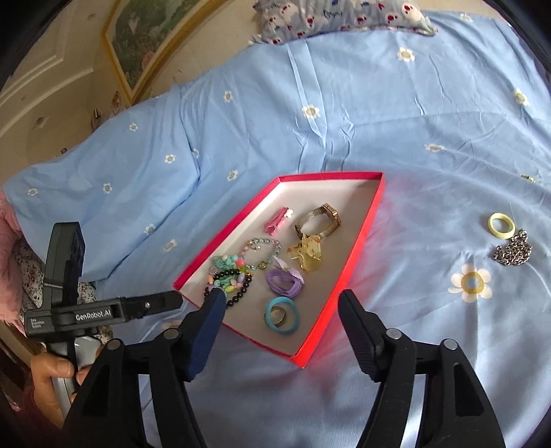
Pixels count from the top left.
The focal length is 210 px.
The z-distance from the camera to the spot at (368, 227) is 229 millimetres.
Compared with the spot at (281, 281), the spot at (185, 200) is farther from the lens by 536 millimetres.
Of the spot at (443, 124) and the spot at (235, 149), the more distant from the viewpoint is the spot at (235, 149).
